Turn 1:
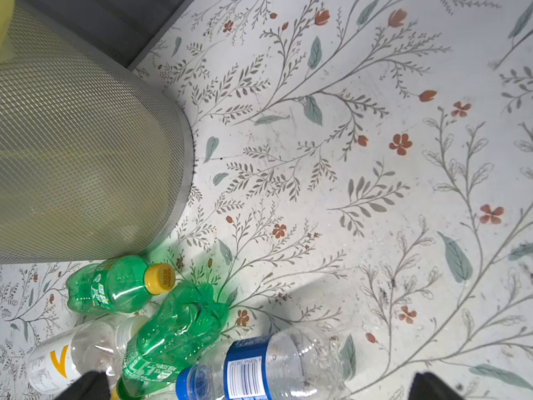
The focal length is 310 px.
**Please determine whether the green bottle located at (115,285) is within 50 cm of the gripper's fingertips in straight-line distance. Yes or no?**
Yes

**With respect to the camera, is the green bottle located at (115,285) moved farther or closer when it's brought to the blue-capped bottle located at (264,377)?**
closer

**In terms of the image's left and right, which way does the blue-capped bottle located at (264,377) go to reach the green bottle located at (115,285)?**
left

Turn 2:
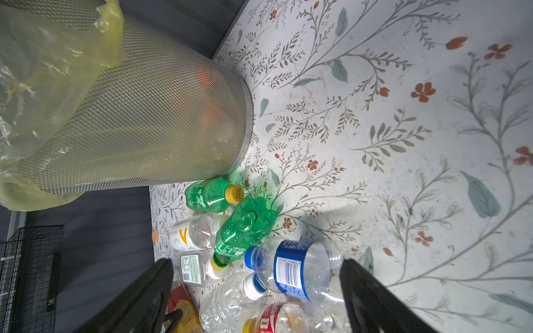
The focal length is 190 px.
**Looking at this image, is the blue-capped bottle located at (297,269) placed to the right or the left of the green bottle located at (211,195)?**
right

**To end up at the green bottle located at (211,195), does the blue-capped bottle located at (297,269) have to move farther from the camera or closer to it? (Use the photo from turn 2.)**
farther

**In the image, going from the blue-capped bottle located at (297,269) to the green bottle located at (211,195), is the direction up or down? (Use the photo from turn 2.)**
up

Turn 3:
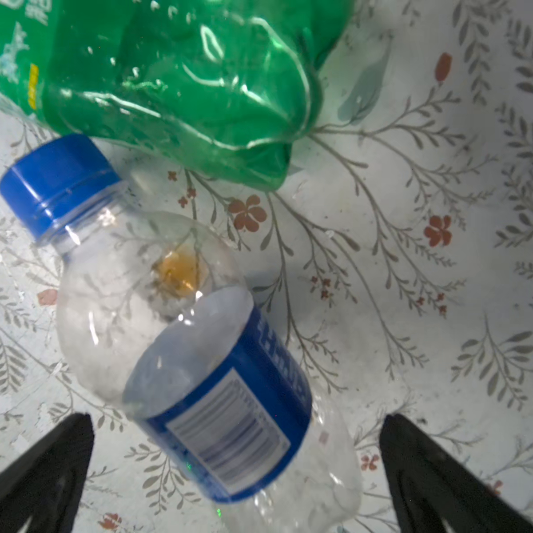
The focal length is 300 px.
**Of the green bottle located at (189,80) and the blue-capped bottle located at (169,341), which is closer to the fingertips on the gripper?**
blue-capped bottle

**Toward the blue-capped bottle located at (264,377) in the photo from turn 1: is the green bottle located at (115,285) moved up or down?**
down

